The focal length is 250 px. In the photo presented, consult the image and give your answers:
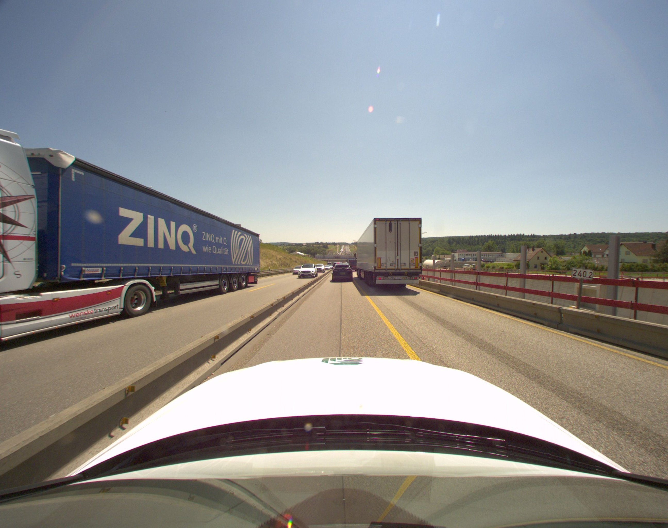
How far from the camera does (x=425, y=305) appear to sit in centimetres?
909

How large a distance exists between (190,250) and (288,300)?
4.73m

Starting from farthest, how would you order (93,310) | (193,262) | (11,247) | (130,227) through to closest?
(193,262) > (130,227) > (93,310) > (11,247)

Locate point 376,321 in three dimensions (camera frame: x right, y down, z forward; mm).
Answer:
(992, 1526, 6512)

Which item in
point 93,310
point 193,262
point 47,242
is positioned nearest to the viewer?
point 47,242

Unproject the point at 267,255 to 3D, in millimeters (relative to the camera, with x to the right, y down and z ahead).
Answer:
(-18368, -1912, 64446)

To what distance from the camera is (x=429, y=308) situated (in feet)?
27.5

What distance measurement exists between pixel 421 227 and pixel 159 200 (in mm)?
11454

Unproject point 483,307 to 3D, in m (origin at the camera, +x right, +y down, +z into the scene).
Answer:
(4.95, 1.51, 8.55)

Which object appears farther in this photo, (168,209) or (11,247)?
(168,209)

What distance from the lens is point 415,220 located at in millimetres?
13230

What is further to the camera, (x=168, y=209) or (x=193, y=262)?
(x=193, y=262)

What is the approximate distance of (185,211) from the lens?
9.91 metres

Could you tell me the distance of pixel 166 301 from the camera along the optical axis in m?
8.88

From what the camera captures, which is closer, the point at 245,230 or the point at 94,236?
the point at 94,236

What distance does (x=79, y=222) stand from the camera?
600 centimetres

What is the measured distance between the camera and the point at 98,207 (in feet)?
20.8

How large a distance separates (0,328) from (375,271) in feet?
38.9

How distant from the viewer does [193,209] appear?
10.6m

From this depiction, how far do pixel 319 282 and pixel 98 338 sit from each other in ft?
51.0

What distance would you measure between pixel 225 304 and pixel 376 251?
24.6 ft

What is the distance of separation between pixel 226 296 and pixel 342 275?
10341 mm

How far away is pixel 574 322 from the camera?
5.43 metres
